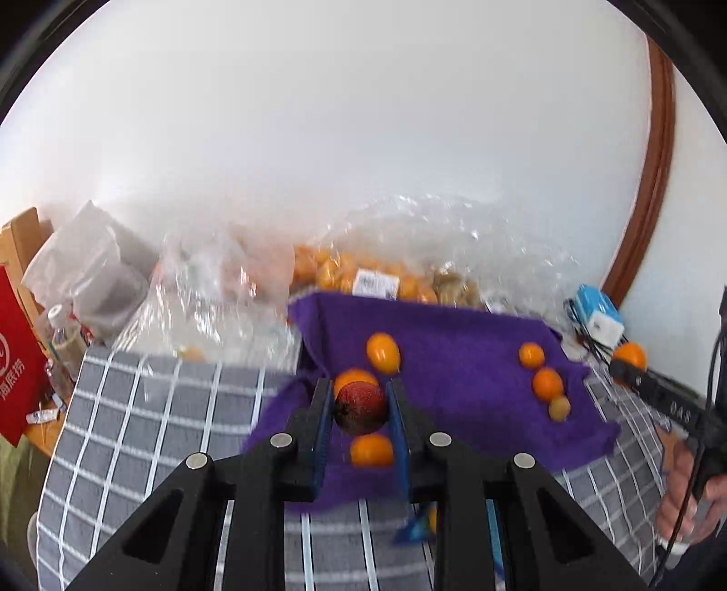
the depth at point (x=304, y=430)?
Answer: 3.3 inches
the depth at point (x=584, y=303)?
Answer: 17.7 inches
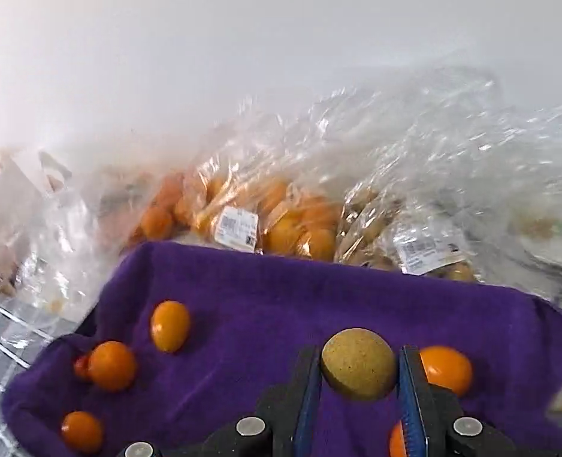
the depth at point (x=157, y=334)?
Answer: 10.4 inches
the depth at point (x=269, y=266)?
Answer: 11.2 inches
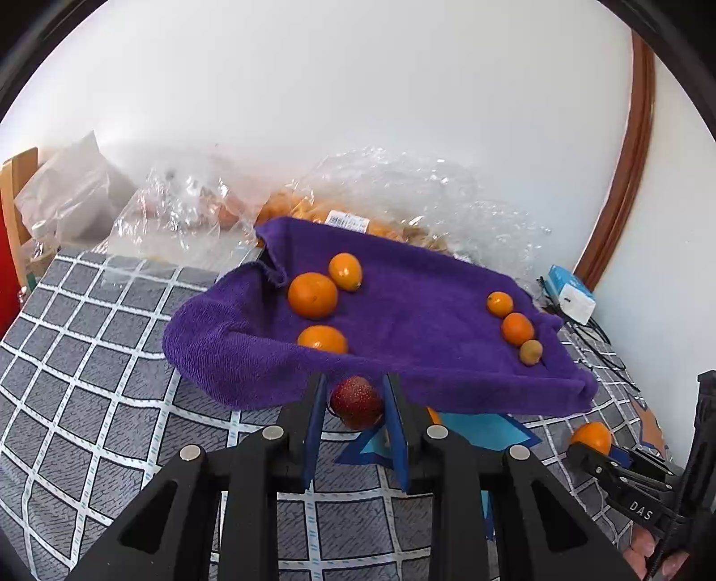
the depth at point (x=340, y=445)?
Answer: 5.8 inches
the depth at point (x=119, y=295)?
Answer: 6.8 inches
